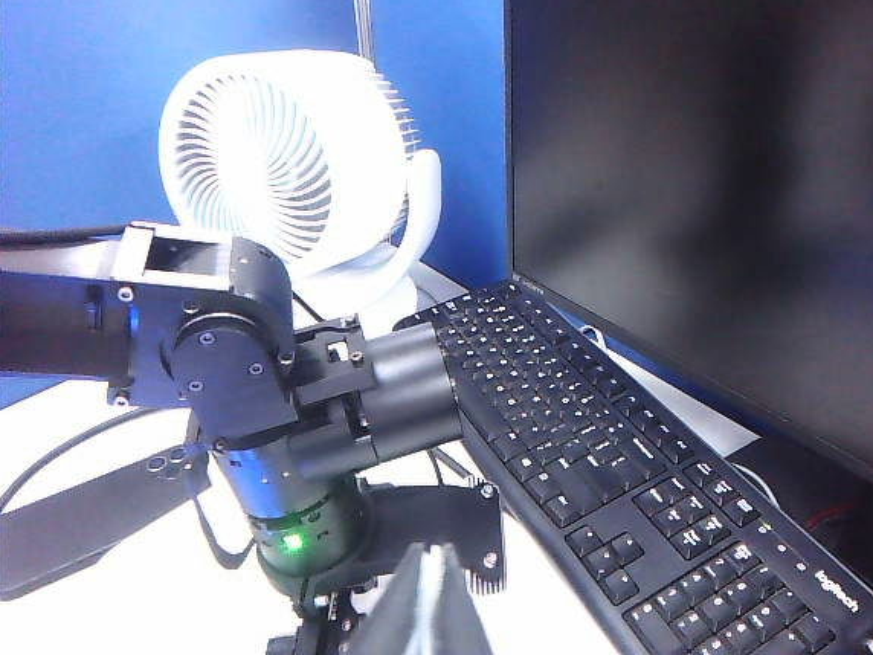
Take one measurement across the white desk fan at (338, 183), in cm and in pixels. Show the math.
Actual size ≈ 25.6 cm
Edges: (180, 80), (429, 242)
Size in the image = √((429 - 180)² + (242 - 80)²) = 297 px
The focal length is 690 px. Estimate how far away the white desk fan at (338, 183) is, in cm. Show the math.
Depth = focal length · actual size / size in the image = 690 · 25.6 / 297 = 59.5 cm
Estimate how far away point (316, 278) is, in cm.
68.1
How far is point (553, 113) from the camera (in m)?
0.44
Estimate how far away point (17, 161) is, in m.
0.59
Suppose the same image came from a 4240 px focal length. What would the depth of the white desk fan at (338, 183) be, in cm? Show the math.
Depth = focal length · actual size / size in the image = 4240 · 25.6 / 297 = 365.5 cm
